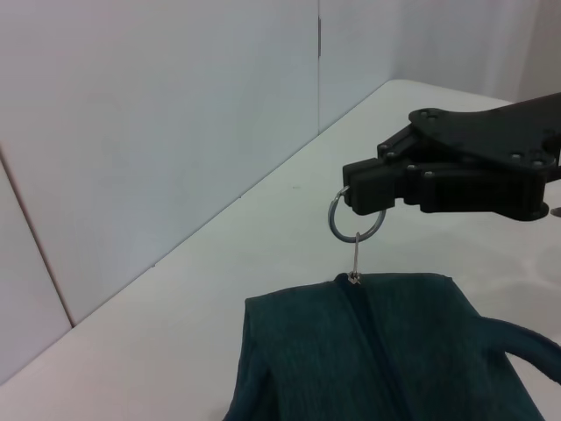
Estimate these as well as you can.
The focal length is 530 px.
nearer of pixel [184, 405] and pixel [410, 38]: pixel [184, 405]
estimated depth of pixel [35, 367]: 0.426m
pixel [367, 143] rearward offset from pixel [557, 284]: 0.198m
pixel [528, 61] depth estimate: 1.334m
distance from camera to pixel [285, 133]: 0.610m
